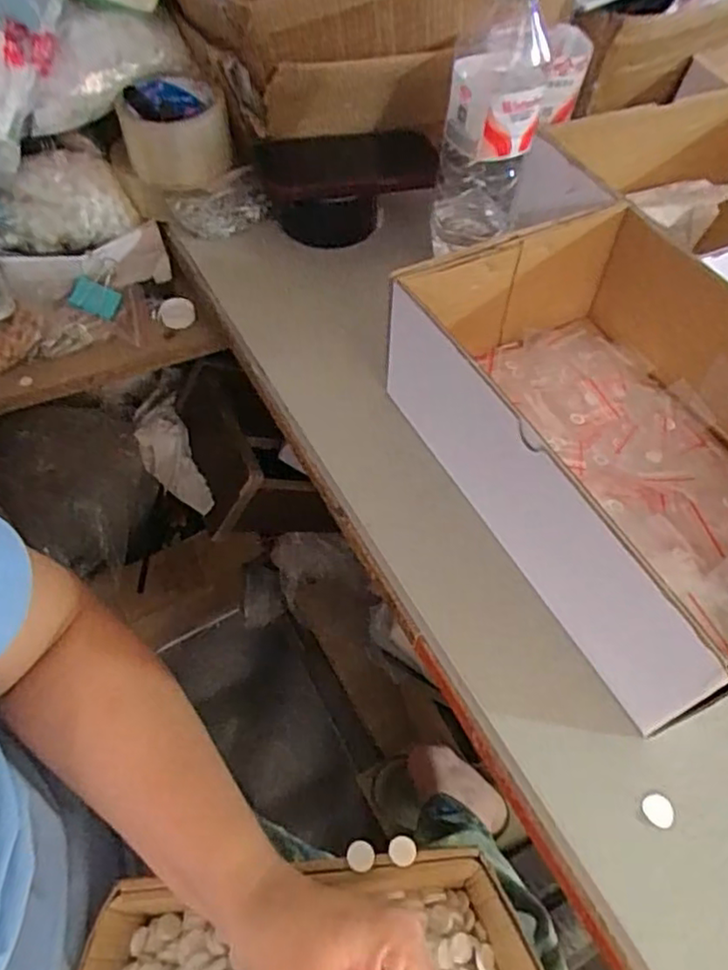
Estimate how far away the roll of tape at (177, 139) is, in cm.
54.4
